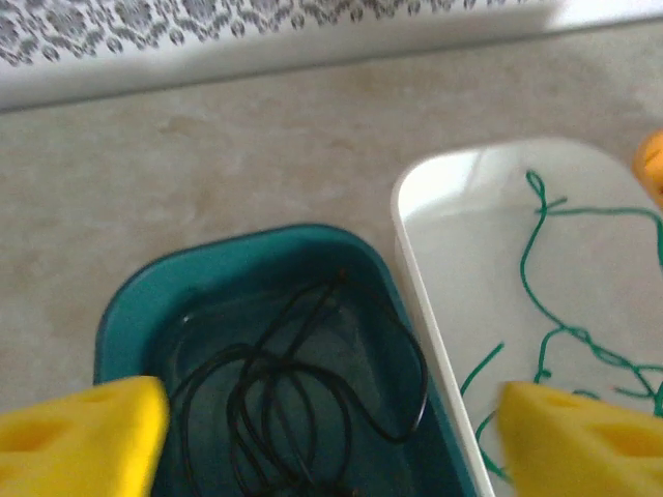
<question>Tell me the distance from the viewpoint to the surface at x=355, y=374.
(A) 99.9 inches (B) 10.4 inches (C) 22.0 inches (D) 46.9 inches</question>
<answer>B</answer>
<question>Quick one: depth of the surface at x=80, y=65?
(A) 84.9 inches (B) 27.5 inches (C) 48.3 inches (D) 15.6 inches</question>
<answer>D</answer>
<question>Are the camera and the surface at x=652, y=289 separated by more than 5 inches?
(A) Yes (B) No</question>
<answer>A</answer>
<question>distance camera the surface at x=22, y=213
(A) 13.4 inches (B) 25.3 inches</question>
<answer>A</answer>
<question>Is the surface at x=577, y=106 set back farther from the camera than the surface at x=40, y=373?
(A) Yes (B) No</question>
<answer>A</answer>
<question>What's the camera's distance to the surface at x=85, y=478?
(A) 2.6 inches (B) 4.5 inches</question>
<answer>A</answer>
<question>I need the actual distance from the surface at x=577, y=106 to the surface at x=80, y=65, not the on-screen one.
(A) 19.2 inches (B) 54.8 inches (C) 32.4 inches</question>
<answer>A</answer>
